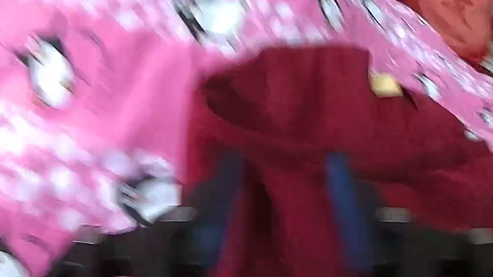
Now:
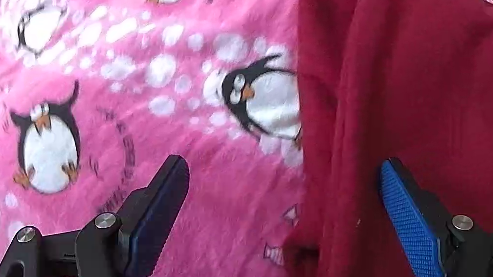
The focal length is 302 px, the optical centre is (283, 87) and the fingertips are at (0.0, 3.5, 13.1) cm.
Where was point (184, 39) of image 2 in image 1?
[75, 153]
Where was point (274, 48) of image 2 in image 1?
[156, 159]
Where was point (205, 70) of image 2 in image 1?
[100, 181]
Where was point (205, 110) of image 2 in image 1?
[107, 215]
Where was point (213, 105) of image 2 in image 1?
[112, 211]
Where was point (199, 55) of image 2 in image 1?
[92, 168]
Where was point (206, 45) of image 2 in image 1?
[97, 159]
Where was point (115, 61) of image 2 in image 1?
[21, 173]
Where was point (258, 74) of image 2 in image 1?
[142, 180]
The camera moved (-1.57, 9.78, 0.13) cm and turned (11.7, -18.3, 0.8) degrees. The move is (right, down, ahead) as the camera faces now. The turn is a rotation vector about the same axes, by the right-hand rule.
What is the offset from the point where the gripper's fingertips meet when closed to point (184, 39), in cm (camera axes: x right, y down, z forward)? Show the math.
Match in image 1: (75, 153)
Lens distortion: too large to triangulate
Depth ≈ 16.1 cm
Right of the camera ≈ -5.5 cm
Down from the camera ≈ -2.7 cm
From the fingertips = (right, down, depth) - fingertips = (-5.5, -2.7, 16.1) - (0.0, 3.5, 13.1) = (-5.5, -6.2, 3.0) cm
Would the fingertips close on that exact spot? no
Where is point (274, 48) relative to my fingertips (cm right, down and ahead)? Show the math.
Match in image 1: (156, 159)
Lens distortion: large, but it mostly cancels out here
Corrected for the turn = (156, 159) rotated by (-11.7, 18.3, -0.8) degrees = (256, 221)
Disparity in y = 221 - 48 = 173 px
Pixels from centre = 221 - 87 = 134 px
Depth = (focal length · move down - pixels from centre · move ahead) / disparity = (302 · 9.78 - 134 · 0.13) / 173 = (2953.56 - 17.42) / 173 = 2936.14 / 173 = 17.0 cm
Right of the camera = (x - centre x) · depth / focal length = (274 - 283) · 17.0 / 302 = -0.5 cm
Down from the camera = (y - centre y) · depth / focal length = (48 - 87) · 17.0 / 302 = -2.2 cm
From the fingertips = (right, down, depth) - fingertips = (-0.5, -2.2, 17.0) - (0.0, 3.5, 13.1) = (-0.5, -5.7, 3.9) cm
Would the fingertips close on that exact spot? no
